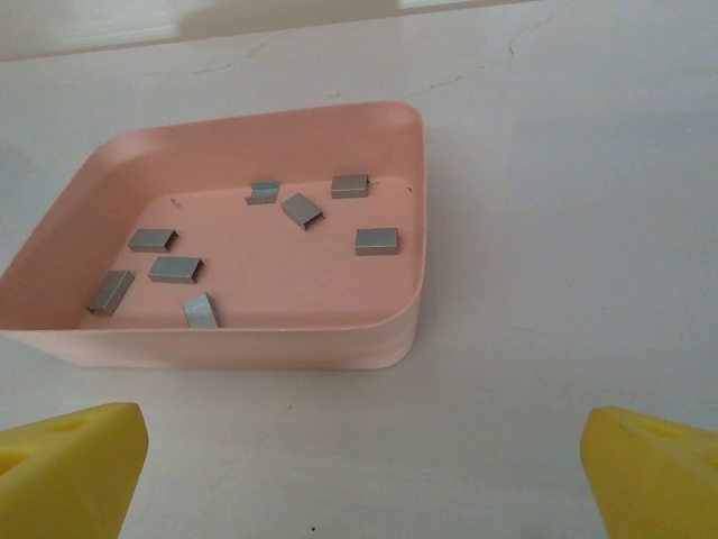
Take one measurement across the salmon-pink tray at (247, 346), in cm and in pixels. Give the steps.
Actual span ≈ 18.4 cm
Edge pixels: (29, 235), (426, 235)
Apparent span = 426 - 29 = 397 px
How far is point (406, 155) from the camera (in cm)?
22.8
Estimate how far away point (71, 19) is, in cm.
45.3
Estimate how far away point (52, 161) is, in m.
0.331
